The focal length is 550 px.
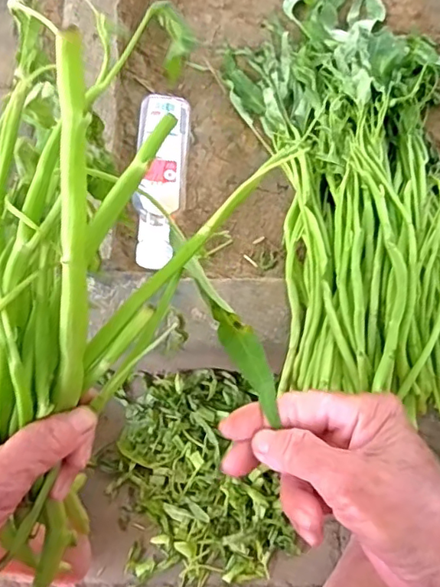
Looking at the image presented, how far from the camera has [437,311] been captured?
21.73 inches

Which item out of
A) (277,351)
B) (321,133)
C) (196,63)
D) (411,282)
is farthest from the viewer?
(196,63)

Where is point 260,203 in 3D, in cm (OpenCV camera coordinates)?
(5.0, -10.9, 69.6)

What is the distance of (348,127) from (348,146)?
0.025 m

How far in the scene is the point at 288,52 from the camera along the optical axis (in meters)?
0.750

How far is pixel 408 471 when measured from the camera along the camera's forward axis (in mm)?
236

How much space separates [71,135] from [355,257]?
40.8 centimetres

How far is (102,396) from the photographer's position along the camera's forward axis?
0.908 ft

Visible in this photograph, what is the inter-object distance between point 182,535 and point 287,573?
0.433ft

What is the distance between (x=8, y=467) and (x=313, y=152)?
0.532 metres

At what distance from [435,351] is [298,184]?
24.1 cm

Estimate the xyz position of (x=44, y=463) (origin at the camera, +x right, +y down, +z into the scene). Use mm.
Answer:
(-81, 79, 250)

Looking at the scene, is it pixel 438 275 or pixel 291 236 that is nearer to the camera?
pixel 438 275

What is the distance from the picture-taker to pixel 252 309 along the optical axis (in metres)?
0.617

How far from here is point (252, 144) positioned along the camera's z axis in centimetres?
70.8

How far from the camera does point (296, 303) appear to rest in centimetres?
60.7

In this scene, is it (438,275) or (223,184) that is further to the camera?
(223,184)

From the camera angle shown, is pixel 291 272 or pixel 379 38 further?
pixel 379 38

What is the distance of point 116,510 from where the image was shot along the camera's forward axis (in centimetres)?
65.7

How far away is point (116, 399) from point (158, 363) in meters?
0.070

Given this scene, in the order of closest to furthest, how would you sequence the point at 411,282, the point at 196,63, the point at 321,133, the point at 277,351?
the point at 411,282 → the point at 277,351 → the point at 321,133 → the point at 196,63

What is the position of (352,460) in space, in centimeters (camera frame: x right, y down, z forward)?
(5.8, 7.4, 23.9)

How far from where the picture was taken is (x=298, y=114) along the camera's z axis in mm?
711
